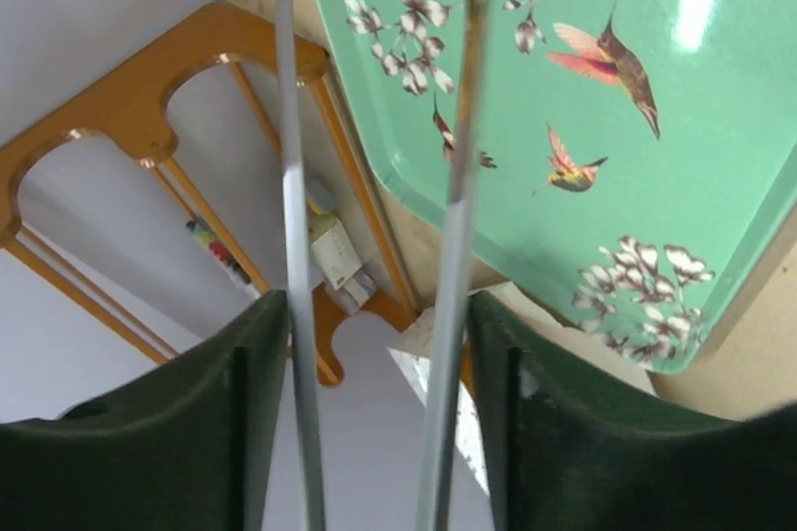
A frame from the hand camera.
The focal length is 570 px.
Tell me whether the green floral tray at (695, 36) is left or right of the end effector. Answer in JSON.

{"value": "right"}

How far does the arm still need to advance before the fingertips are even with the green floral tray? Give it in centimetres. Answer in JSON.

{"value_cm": 12.1}

